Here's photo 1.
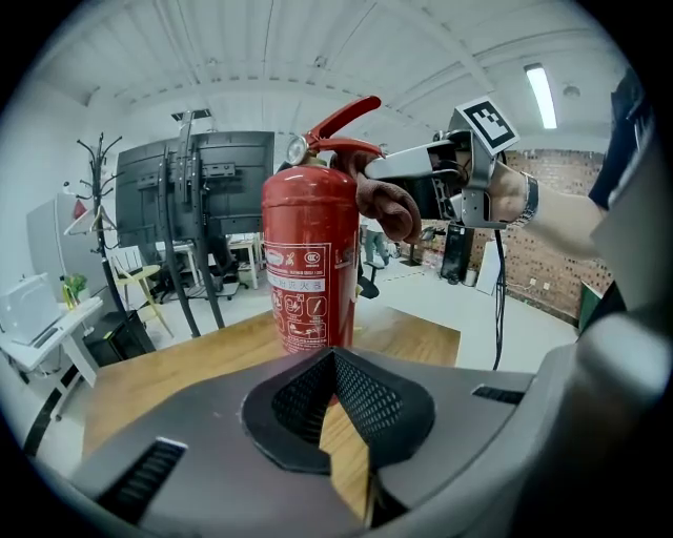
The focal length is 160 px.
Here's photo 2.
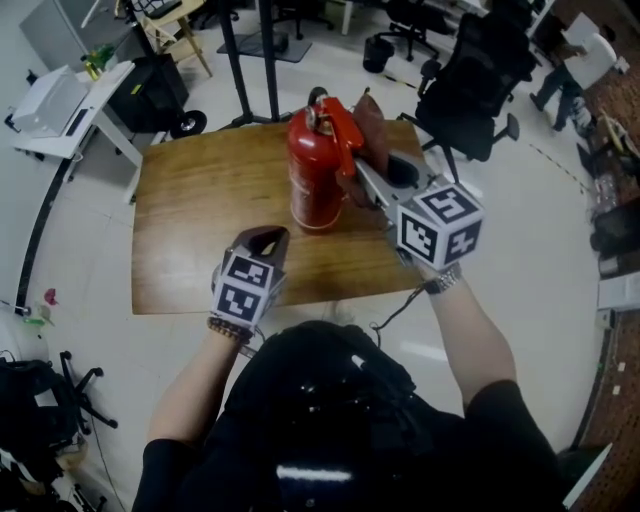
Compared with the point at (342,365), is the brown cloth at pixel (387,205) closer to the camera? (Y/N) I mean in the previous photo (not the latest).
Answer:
N
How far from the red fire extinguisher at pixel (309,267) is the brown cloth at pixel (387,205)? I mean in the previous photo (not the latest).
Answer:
4.2in
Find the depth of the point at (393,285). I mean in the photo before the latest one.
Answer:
99.3in
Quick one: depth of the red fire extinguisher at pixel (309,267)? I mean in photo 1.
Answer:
6.5in
